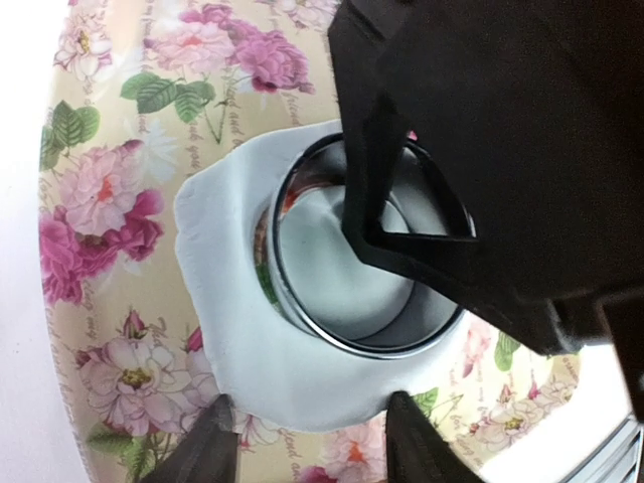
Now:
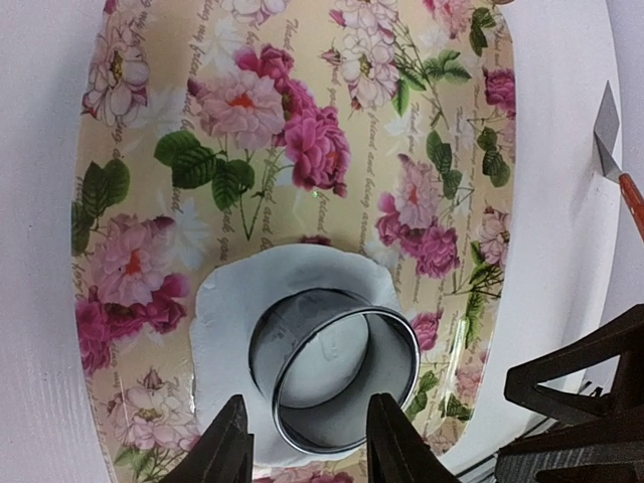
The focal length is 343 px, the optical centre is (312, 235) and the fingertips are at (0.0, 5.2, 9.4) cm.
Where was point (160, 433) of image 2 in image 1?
[154, 407]
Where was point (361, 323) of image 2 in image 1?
[391, 211]
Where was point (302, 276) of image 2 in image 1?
[287, 163]
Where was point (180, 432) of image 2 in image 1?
[179, 403]
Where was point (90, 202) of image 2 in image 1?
[60, 130]
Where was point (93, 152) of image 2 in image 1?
[65, 95]
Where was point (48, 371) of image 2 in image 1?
[21, 341]
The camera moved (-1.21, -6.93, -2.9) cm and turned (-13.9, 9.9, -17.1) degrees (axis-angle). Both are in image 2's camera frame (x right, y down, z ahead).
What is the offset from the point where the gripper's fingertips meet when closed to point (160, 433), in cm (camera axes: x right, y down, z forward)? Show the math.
Same point in image 1: (154, 407)
Lens distortion: too large to triangulate
Depth by eye ~ 11.7 cm
Right of the camera ~ -6.3 cm
Down from the camera ~ 8.2 cm
From the fingertips = (right, down, depth) - fingertips = (-6.3, 8.2, 11.7) - (0.0, 5.2, 9.4) = (-6.3, 3.0, 2.3) cm
If I closed now, would that point be between the fingertips? no
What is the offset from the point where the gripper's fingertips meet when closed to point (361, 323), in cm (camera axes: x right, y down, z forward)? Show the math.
Same point in image 1: (391, 211)
Lens distortion: small
Corrected for the turn = (391, 211) rotated by (13.9, -9.9, 17.1) degrees = (349, 143)
Disparity in y = 143 - 323 = -180 px
Pixels from centre = 143 - 235 = -92 px
Depth = (focal length * move down - pixels from centre * move ahead) / disparity = (343 * (-6.93) - (-92) * (-2.9)) / (-180) = (-2376.99 - 266.8) / (-180) = -2643.79 / (-180) = 14.7 cm
Right of the camera ~ 2.2 cm
Down from the camera ~ 3.9 cm
From the fingertips = (right, down, depth) - fingertips = (2.2, 3.9, 14.7) - (0.0, 5.2, 9.4) = (2.2, -1.3, 5.3) cm
If I closed now, would that point be between the fingertips? no
